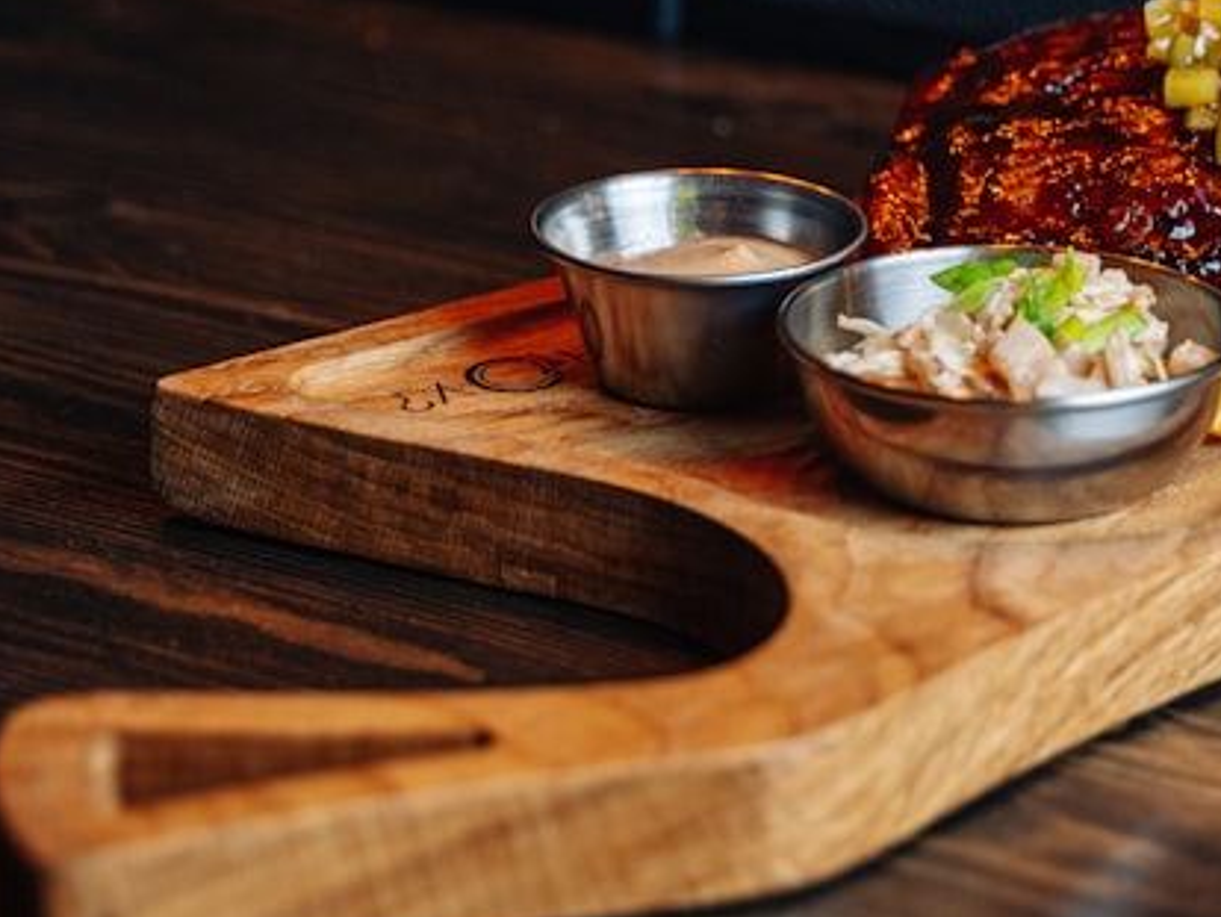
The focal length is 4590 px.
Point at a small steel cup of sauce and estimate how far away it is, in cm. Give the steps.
Location: (691, 275)
Edges: (567, 299), (859, 246)
Size in the image = √((859 - 567)² + (299 - 246)²) = 297 px
Physical size ≈ 6.1 cm
Distance from the camera = focal length × physical size / size in the image = 4590 × 6.1 / 297 = 94.3 cm
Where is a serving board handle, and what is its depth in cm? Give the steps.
Location: (408, 821)
Edges: (28, 856), (912, 803)
Size in the image = √((912 - 28)² + (856 - 803)²) = 886 px
Physical size ≈ 15.7 cm
Distance from the camera = focal length × physical size / size in the image = 4590 × 15.7 / 886 = 81.3 cm
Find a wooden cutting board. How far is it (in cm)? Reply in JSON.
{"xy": [788, 605], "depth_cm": 87.3}
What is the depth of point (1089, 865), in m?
0.846
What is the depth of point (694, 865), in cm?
82.5
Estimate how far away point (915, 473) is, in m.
0.890
